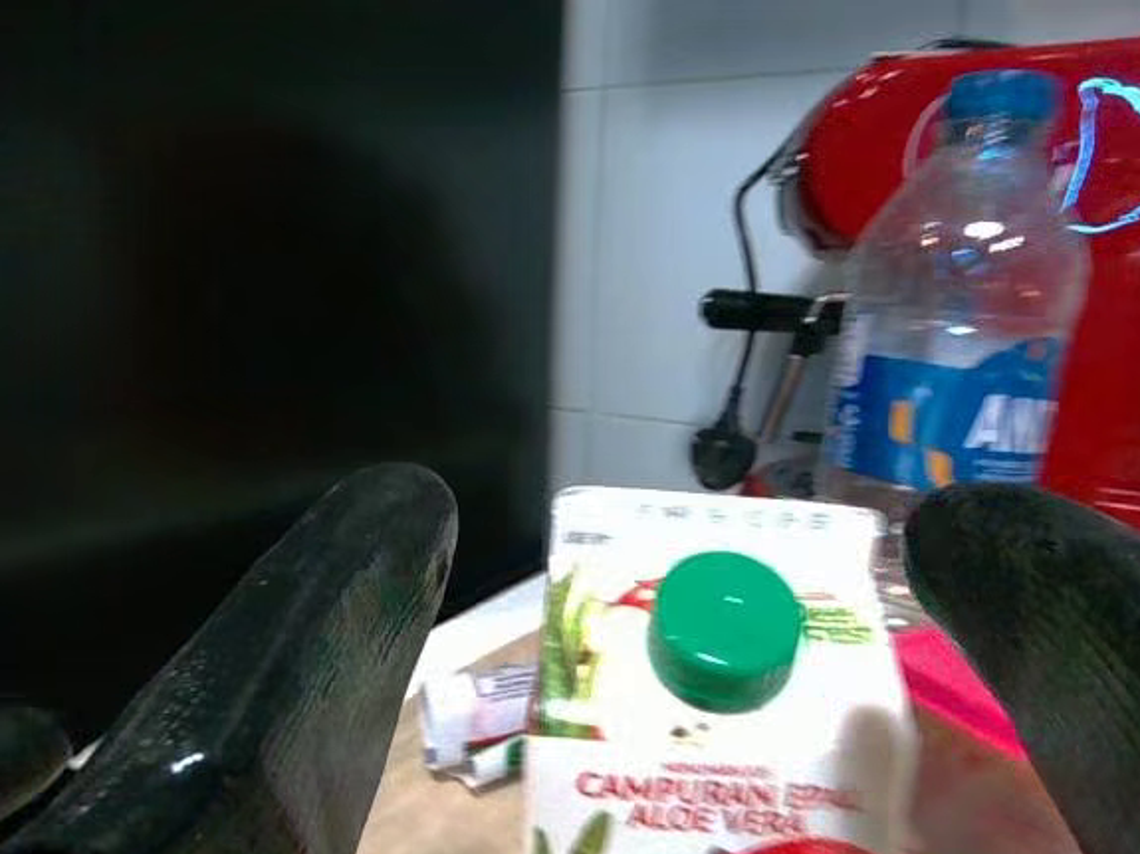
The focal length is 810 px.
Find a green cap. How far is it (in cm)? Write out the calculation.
Pixel: (728, 629)
Opposite edges: (697, 705), (749, 558)
Span in the image = sqrt((749 - 697)**2 + (705 - 558)**2) = 156 px
Real span ~ 2.8 cm
Depth = focal length * real span / span in the image = 810 * 2.8 / 156 = 14.5 cm
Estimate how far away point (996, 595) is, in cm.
8.5
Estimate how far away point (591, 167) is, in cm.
68.0
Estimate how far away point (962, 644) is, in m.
0.094
